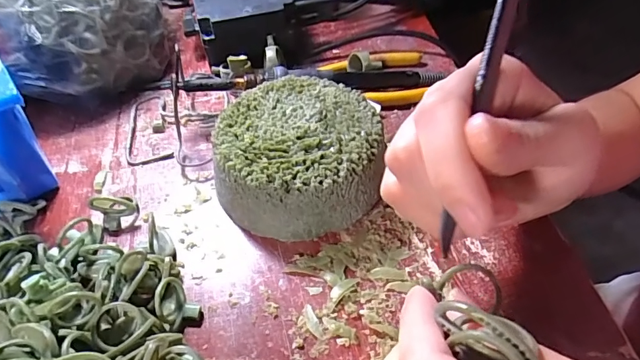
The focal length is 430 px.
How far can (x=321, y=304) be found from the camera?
223 millimetres

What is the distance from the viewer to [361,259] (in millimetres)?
240

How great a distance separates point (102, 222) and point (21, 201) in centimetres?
5.2

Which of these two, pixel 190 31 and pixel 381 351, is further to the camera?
pixel 190 31

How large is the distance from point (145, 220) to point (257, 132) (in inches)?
3.62

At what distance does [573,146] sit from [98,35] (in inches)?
12.45

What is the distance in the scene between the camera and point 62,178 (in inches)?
11.40

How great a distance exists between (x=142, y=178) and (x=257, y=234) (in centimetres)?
9.8

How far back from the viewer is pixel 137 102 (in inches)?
13.50

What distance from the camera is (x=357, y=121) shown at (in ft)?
0.841

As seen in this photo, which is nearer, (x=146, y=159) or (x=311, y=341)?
(x=311, y=341)

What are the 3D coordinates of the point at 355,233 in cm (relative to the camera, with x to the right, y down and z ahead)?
(2.1, 3.2, 25.4)

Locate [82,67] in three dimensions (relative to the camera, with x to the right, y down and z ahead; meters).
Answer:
(-0.177, -0.083, 0.314)

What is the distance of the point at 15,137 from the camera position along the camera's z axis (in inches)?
9.59

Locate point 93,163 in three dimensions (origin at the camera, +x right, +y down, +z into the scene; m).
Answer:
(-0.163, -0.012, 0.299)

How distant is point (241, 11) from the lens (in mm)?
338

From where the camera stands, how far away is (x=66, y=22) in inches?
11.75

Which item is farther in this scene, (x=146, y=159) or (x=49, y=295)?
(x=146, y=159)

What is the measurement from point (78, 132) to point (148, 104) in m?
0.057

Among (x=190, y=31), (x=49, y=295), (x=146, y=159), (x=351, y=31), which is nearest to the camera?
(x=49, y=295)

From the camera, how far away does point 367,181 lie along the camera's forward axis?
0.807 ft

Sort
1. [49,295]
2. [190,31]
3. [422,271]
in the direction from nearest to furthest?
[49,295], [422,271], [190,31]

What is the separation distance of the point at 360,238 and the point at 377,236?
0.40 inches
